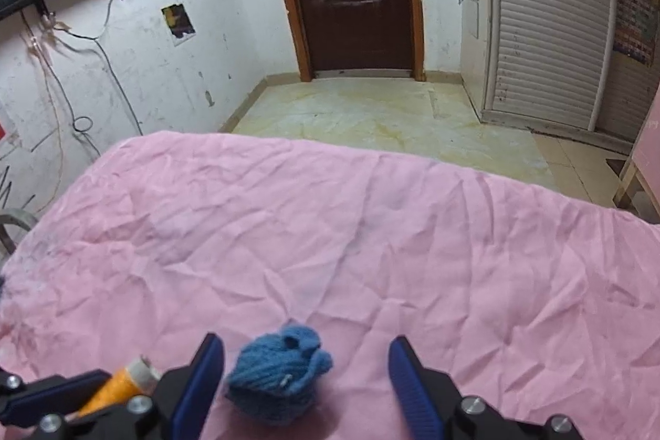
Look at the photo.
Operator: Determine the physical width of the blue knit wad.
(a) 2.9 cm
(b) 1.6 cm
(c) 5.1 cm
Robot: a
